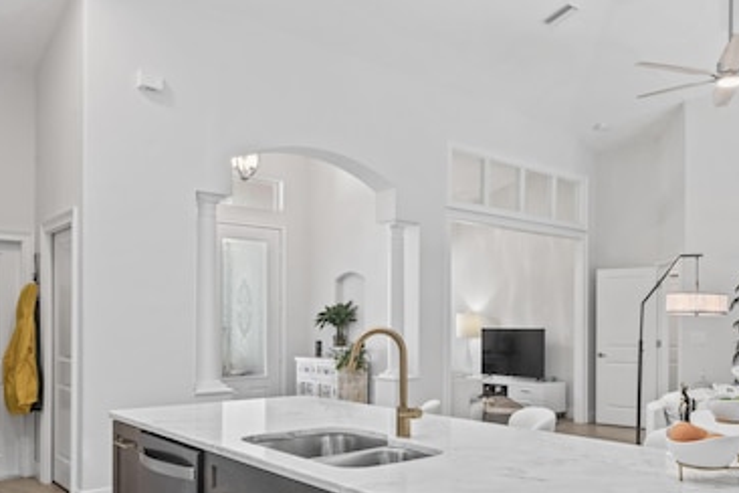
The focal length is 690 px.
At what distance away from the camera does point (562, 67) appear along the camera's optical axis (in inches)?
265

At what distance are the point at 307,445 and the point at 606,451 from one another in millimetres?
1139

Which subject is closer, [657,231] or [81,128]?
[81,128]

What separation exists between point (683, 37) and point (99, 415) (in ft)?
18.1

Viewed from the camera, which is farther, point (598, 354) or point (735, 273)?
point (598, 354)

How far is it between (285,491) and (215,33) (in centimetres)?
448

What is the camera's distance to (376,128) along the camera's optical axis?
21.3 feet

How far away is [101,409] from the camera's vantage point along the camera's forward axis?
16.4ft

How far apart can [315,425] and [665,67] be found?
126 inches

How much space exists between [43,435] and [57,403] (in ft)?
1.54

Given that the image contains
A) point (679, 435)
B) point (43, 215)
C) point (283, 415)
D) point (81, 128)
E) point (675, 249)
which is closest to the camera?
point (679, 435)

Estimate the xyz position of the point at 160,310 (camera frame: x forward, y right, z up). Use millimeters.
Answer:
(5286, -1497, -483)

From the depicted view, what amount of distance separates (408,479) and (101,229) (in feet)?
12.9

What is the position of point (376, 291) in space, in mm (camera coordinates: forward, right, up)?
(8433, 112, -566)

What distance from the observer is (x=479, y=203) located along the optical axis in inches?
285

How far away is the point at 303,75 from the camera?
6.13 meters

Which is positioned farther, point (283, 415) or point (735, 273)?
point (735, 273)

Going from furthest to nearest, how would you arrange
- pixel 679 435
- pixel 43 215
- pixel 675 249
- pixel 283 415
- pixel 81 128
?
pixel 675 249
pixel 43 215
pixel 81 128
pixel 283 415
pixel 679 435

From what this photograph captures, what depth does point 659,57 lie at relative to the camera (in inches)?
244

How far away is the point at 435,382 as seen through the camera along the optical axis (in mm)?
6622

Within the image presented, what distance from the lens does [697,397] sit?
16.9 ft

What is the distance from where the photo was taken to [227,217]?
28.9 feet

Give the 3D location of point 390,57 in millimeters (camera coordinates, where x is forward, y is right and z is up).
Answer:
(6496, 227, 1707)
